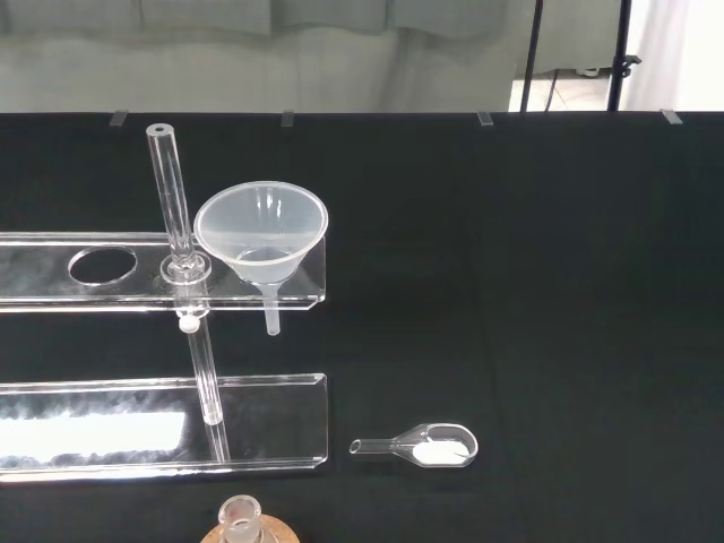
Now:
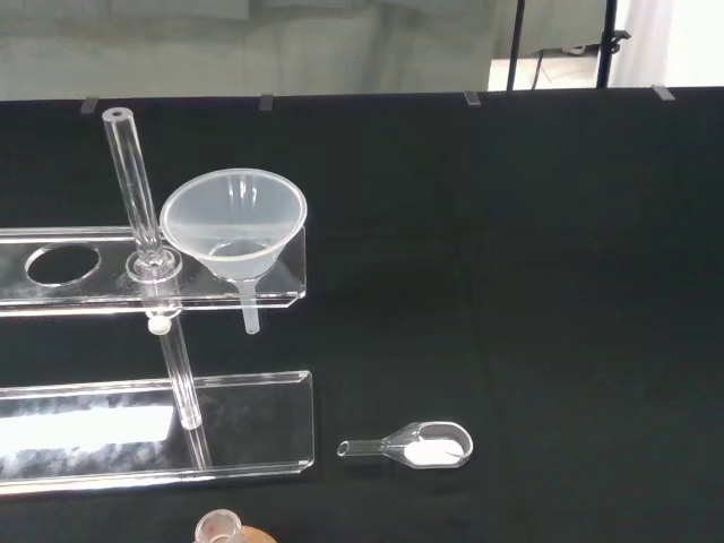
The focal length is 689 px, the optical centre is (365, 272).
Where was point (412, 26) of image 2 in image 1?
[429, 47]
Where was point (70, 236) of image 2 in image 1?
[109, 241]
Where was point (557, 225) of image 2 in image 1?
[564, 241]
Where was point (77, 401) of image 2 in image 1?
[106, 396]
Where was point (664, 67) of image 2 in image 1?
[676, 90]
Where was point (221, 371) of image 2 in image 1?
[241, 372]
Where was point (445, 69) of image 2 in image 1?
[460, 89]
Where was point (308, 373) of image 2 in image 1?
[323, 376]
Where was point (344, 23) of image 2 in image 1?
[363, 43]
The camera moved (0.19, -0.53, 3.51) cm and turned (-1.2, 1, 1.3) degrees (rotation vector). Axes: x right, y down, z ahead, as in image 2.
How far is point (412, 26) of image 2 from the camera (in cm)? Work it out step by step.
In image 1: (429, 47)
Lens distortion: small
Without the rotation = (429, 47) rotated by (1.2, -1, -1.3) degrees = (412, 30)
Shift in y = 30 - 26 = 4 px, too small to triangulate
Estimated depth ≈ 122.4 cm
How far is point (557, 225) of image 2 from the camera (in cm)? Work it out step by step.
In image 1: (564, 241)
Lens distortion: small
Without the rotation = (564, 241) rotated by (1.2, -1, -1.3) degrees = (550, 222)
Shift in x = 550 - 557 = -7 px, too small to triangulate
Estimated depth ≈ 78.6 cm
